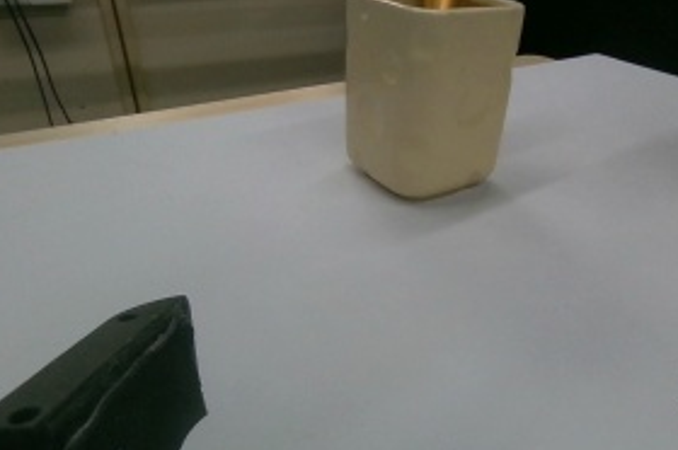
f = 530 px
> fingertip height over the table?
I'd estimate 8.0 cm.
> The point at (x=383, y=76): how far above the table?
Its height is 7.3 cm.
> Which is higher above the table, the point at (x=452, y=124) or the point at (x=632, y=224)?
The point at (x=452, y=124) is higher.
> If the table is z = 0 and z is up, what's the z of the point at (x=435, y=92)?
Its height is 7.0 cm.
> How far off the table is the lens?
It's 15.3 cm up.
